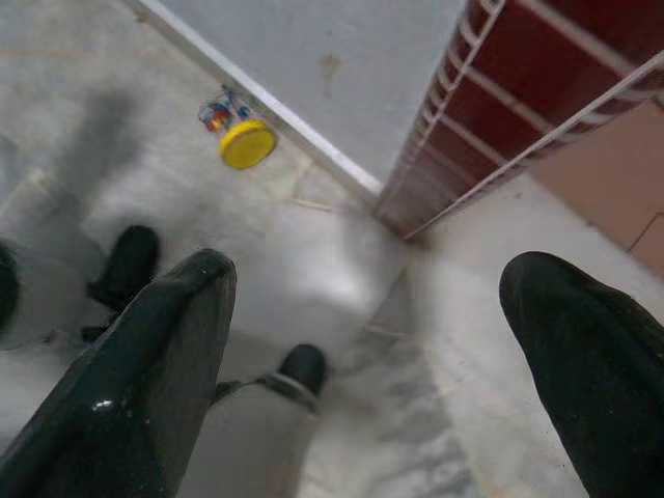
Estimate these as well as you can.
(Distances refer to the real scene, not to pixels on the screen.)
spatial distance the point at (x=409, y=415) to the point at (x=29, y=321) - 0.500 m
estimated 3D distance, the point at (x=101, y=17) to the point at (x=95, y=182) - 0.277 m
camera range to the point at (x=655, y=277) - 0.632 m
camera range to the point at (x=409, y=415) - 0.628 m
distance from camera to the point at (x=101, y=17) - 0.692 m
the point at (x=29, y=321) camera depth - 0.334 m
